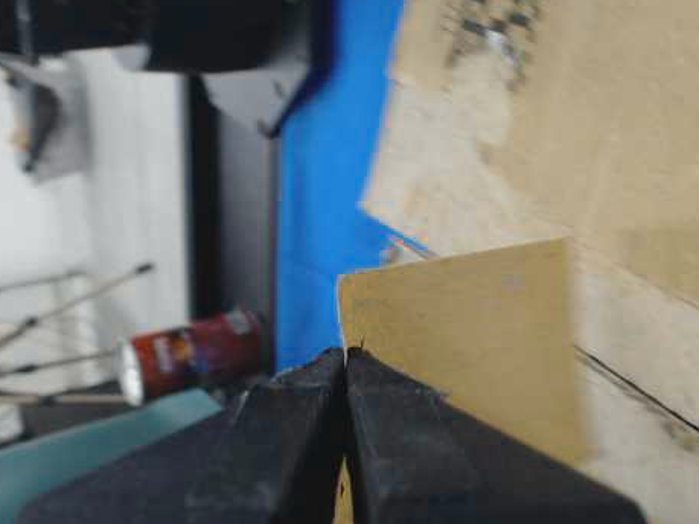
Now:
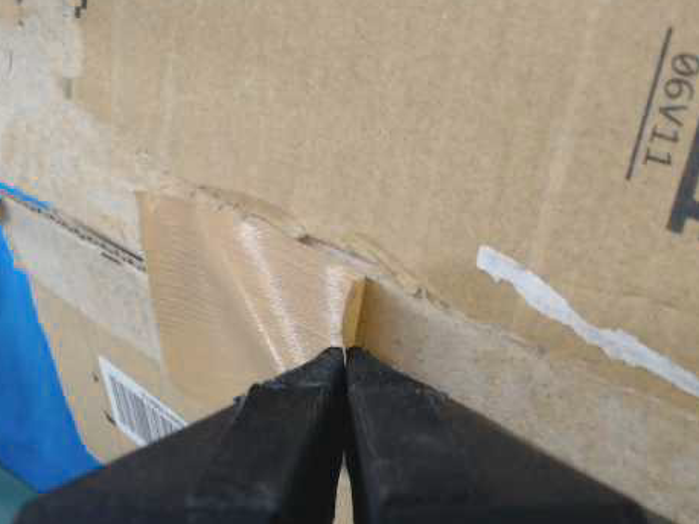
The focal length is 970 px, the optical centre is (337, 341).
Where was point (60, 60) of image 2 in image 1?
[482, 127]
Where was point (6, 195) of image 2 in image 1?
[402, 243]
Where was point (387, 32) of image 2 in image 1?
out of view
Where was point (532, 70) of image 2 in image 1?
out of view
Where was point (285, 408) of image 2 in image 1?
on the gripper
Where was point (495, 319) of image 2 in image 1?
out of view
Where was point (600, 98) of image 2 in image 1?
out of view
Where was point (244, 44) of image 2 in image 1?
out of view
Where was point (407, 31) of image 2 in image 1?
out of view
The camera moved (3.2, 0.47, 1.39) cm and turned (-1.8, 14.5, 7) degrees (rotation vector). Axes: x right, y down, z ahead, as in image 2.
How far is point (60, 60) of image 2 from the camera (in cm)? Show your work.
In image 1: (482, 127)
Lens distortion: small
Corrected for the turn = (482, 127) rotated by (1.8, -14.5, -7) degrees = (207, 94)
Disparity in x = 207 - 60 = 147 px
Pixels from centre = 207 - 337 = -130 px
Depth = (focal length * move right - pixels from centre * move ahead) / disparity = (970 * 3.2 - (-130) * 1.39) / 147 = (3104 - (-180.7)) / 147 = 3284.7 / 147 = 22.3 cm
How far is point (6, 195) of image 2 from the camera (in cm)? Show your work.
In image 1: (402, 243)
Lens distortion: small
Corrected for the turn = (402, 243) rotated by (1.8, -14.5, -7) degrees = (140, 218)
Disparity in x = 140 - 6 = 134 px
Pixels from centre = 140 - 337 = -197 px
Depth = (focal length * move right - pixels from centre * move ahead) / disparity = (970 * 3.2 - (-197) * 1.39) / 134 = (3104 - (-273.83)) / 134 = 3377.83 / 134 = 25.2 cm
